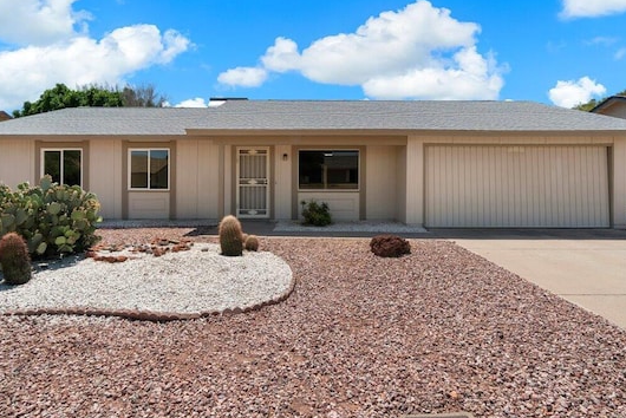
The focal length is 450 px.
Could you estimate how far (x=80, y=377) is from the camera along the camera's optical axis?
11.4 ft

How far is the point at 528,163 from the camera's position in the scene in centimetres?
1281

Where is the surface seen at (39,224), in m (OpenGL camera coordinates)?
(-4.29, -0.25, -7.05)

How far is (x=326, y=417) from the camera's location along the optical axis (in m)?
2.93

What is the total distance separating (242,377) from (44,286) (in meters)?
3.61

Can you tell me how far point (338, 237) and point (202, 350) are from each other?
6.68 meters

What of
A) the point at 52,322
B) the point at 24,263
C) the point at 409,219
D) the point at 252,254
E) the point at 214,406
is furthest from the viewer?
the point at 409,219

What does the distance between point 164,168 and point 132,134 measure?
1.37 meters

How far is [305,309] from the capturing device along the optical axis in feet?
16.8

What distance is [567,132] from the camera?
11933mm

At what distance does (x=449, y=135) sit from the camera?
39.8 feet

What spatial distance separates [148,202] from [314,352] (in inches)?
456

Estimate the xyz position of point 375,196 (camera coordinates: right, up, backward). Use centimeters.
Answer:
(194, 38, -1412)

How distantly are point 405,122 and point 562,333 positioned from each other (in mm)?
9302

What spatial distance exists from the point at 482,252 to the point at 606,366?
521cm

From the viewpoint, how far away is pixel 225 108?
15723 mm

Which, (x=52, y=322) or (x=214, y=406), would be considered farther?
(x=52, y=322)

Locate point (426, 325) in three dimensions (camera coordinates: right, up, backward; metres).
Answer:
(1.18, -1.21, -4.65)

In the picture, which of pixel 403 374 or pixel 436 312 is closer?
pixel 403 374

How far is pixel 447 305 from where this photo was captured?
531 centimetres

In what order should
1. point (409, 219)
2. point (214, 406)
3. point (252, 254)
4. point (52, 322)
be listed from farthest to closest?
1. point (409, 219)
2. point (252, 254)
3. point (52, 322)
4. point (214, 406)

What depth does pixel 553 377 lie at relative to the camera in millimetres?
3496

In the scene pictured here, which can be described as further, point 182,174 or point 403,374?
point 182,174
